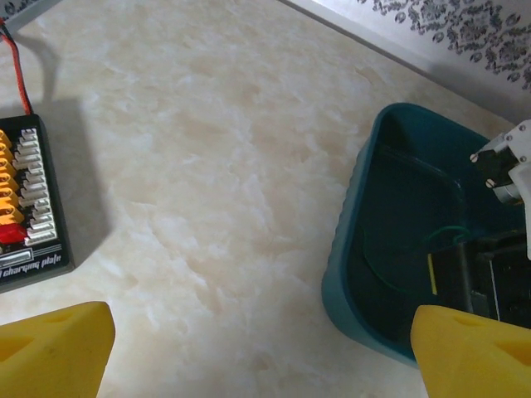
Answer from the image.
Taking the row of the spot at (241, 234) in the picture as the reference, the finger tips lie below it.
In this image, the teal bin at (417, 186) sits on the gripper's right.
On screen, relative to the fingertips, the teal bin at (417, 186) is higher.
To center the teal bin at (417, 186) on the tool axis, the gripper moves 7.0 in right and 2.9 in down.
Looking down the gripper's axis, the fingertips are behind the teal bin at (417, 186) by 10.7 in.
